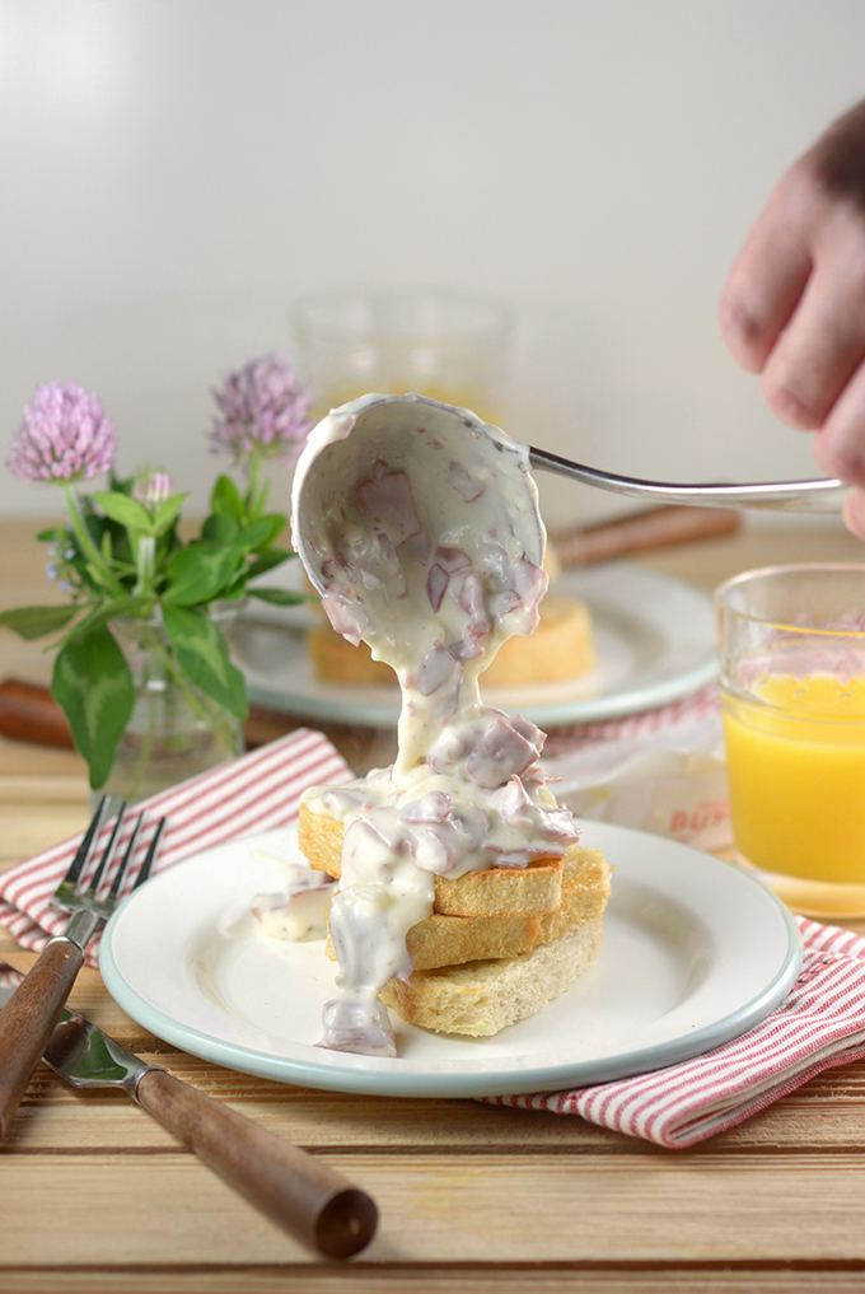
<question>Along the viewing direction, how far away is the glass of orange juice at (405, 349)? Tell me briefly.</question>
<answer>Depth: 99.7 centimetres.</answer>
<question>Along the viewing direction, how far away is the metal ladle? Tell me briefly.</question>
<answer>Depth: 59.4 centimetres.</answer>
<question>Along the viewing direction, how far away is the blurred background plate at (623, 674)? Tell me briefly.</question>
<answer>Depth: 85.6 centimetres.</answer>
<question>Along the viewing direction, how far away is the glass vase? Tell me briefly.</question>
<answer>Depth: 73.6 centimetres.</answer>
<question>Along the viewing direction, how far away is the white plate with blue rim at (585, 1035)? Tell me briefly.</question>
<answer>Depth: 57.2 centimetres.</answer>
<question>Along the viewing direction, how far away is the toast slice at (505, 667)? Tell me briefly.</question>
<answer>Depth: 83.4 centimetres.</answer>
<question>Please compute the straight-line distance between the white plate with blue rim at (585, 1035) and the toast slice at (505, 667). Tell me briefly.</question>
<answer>Best guess: 28.1 centimetres.</answer>
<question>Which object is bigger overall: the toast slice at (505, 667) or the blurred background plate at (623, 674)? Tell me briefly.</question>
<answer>In real life, the blurred background plate.</answer>
